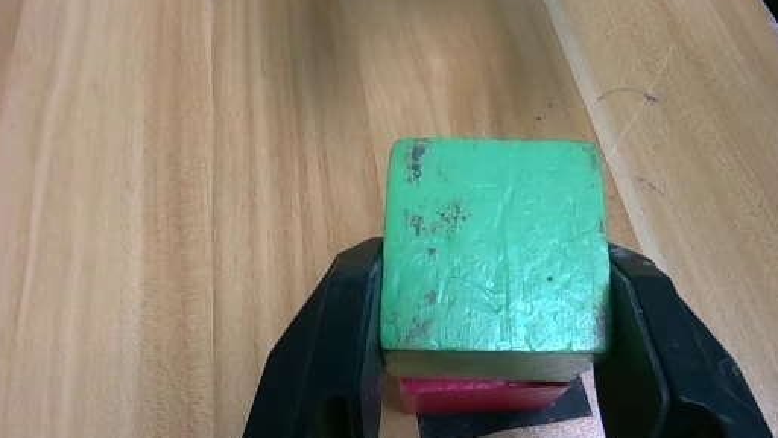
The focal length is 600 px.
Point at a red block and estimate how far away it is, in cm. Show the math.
Position in the image: (423, 396)
Edge pixels: (398, 395), (553, 400)
Span in pixels = √((553 - 398)² + (400 - 395)²) = 155 px
Actual span ≈ 3.8 cm
Distance from the camera = focal length × actual span / span in pixels = 600 × 3.8 / 155 = 14.7 cm
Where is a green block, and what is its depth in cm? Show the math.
Position in the image: (497, 259)
Edge pixels: (384, 257), (609, 262)
Span in pixels = √((609 - 384)² + (262 - 257)²) = 225 px
Actual span ≈ 3.8 cm
Distance from the camera = focal length × actual span / span in pixels = 600 × 3.8 / 225 = 10.1 cm
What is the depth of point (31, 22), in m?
0.252
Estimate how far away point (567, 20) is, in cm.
24.6
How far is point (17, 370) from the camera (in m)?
0.176
